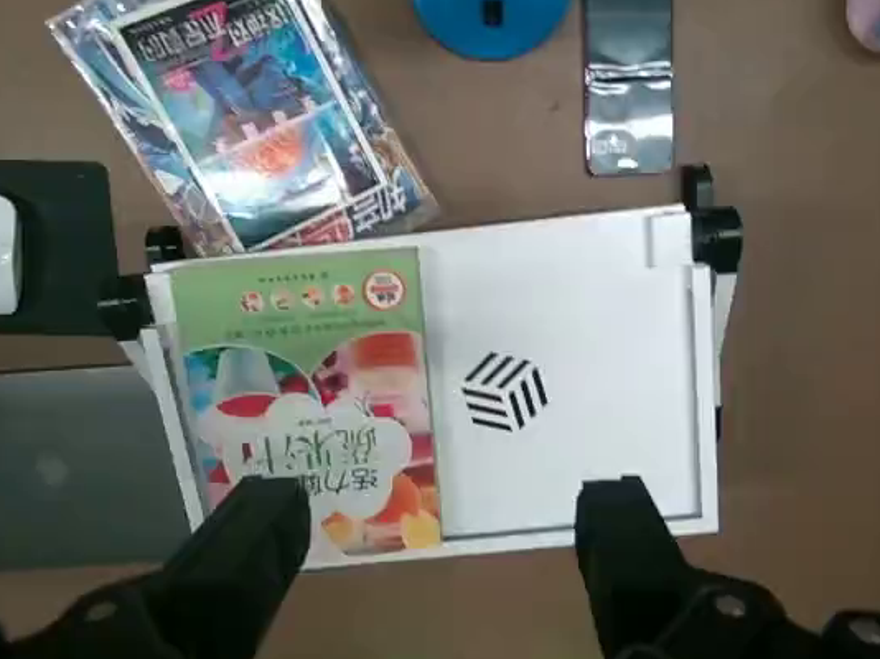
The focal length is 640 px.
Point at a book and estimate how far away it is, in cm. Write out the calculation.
Location: (302, 376)
Edge pixels: (183, 419), (429, 399)
Apparent span = √((429 - 183)² + (419 - 399)²) = 247 px
Real span ≈ 19.0 cm
Depth = focal length × real span / apparent span = 640 × 19.0 / 247 = 49.2 cm
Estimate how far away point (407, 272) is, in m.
0.454
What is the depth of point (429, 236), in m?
0.462
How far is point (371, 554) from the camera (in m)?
0.508
